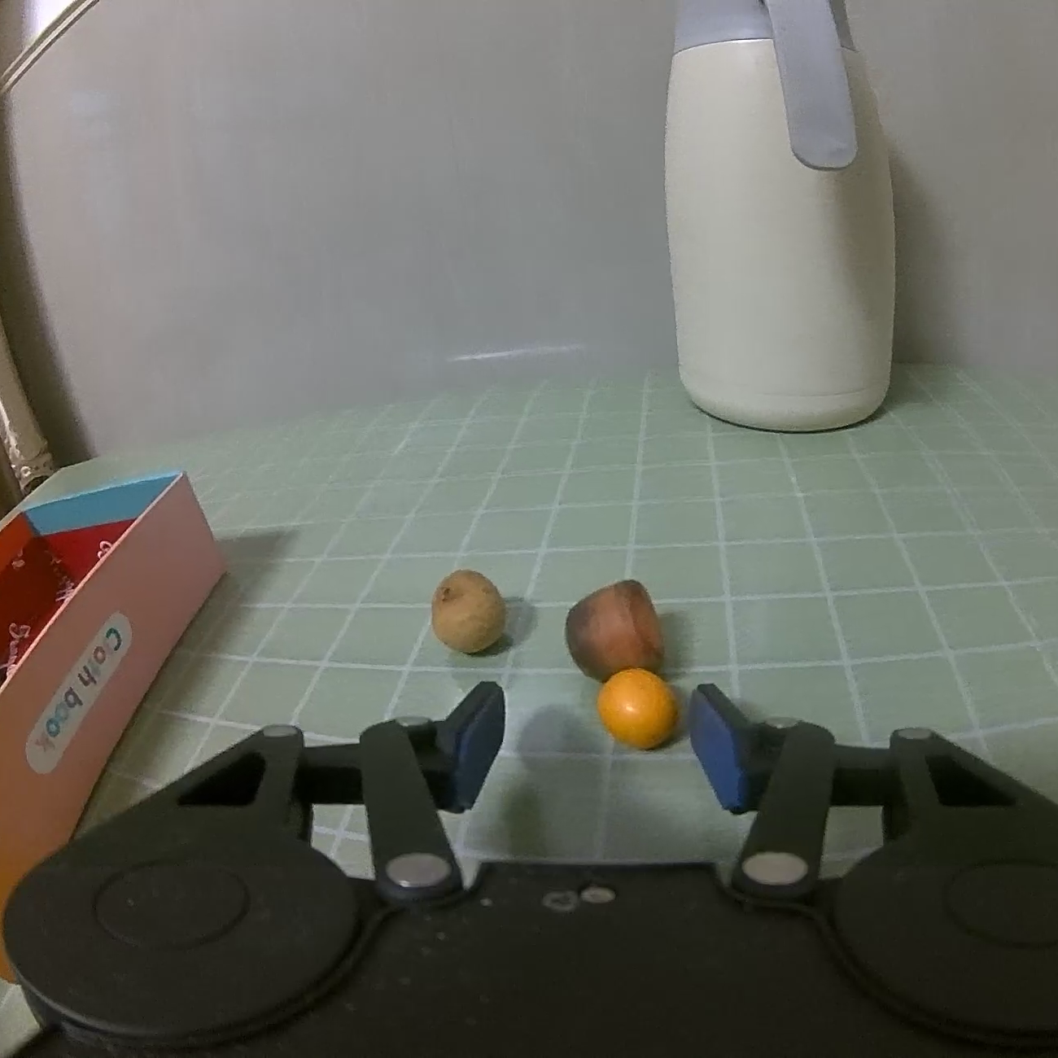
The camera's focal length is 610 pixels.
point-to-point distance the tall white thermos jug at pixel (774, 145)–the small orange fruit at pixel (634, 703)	25 centimeters
